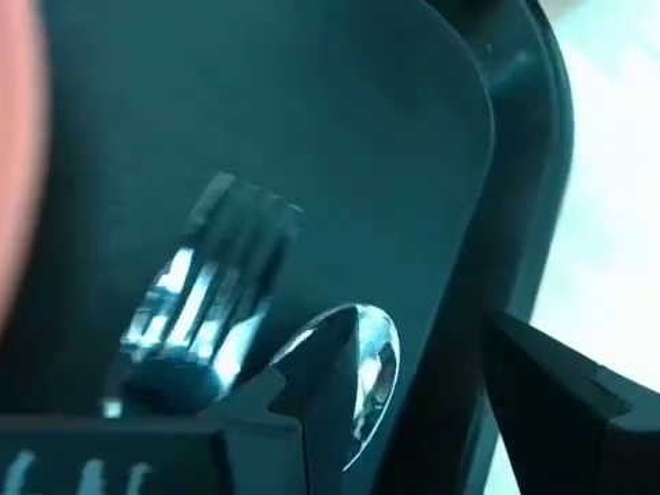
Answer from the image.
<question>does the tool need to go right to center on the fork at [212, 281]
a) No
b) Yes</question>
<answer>a</answer>
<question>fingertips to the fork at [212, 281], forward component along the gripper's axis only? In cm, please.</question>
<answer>0.9 centimeters</answer>
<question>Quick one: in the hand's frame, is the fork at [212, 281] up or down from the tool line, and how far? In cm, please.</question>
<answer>Up by 0.7 centimeters</answer>
